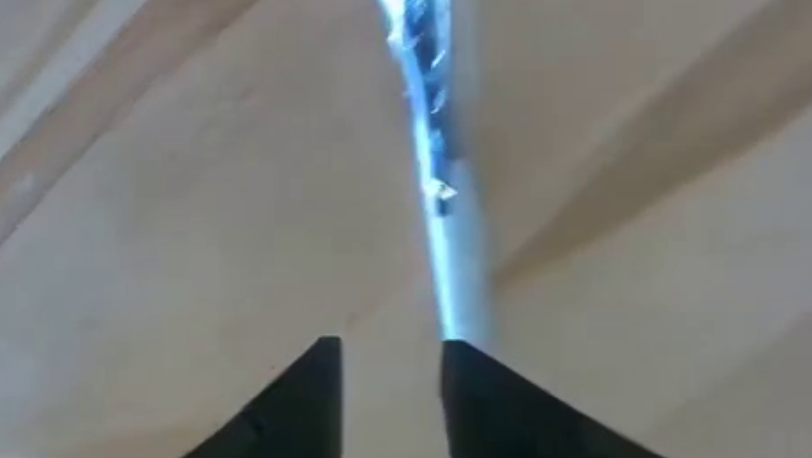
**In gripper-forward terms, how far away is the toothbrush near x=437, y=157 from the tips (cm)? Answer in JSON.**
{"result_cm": 5.0}

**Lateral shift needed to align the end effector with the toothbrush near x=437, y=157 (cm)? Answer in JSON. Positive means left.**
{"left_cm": -1.6}

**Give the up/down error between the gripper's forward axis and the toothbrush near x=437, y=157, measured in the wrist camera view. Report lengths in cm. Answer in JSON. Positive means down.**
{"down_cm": -3.2}

